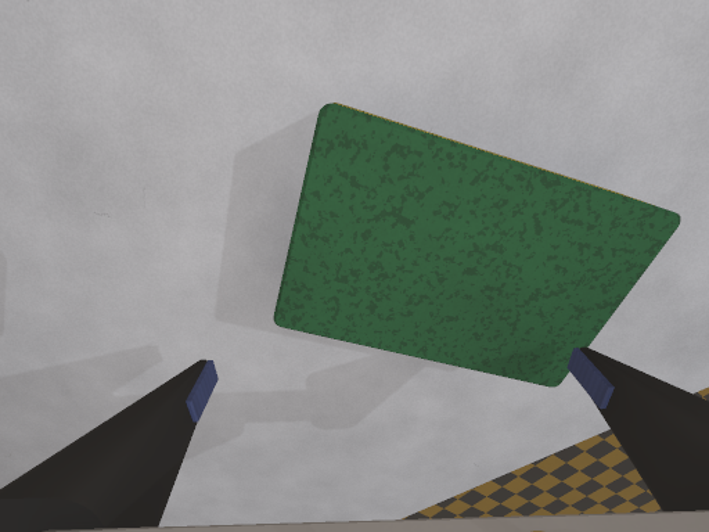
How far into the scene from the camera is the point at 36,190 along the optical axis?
109mm

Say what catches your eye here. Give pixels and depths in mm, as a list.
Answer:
- sponge [457,250]: 92 mm

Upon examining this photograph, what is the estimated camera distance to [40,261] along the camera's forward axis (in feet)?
0.393

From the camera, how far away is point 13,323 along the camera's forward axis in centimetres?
13.1

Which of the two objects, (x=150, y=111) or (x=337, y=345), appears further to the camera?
(x=337, y=345)

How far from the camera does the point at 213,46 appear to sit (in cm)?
9.2

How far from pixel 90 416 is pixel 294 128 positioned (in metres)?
0.160

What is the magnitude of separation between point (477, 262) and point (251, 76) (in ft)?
0.270

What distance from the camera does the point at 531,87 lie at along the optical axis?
0.097m

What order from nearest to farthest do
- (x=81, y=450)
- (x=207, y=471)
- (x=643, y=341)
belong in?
(x=81, y=450) → (x=643, y=341) → (x=207, y=471)

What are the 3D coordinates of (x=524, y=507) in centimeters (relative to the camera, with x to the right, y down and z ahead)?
(9.7, 13.8, 19.2)

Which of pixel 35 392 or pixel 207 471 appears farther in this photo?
pixel 207 471

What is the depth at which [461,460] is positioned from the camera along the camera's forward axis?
17.2cm

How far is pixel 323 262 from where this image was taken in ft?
0.306

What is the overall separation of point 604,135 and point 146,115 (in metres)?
0.139

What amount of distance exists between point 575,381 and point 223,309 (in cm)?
15.3

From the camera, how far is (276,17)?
8.9 centimetres

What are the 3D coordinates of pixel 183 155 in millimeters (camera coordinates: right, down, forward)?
(-53, -34, 105)
